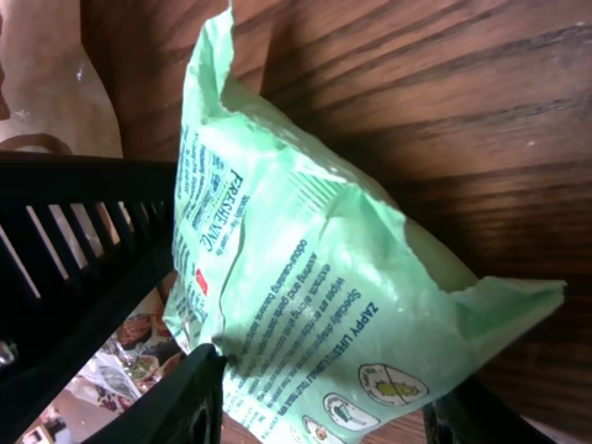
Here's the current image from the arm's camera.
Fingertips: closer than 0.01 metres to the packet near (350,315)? No.
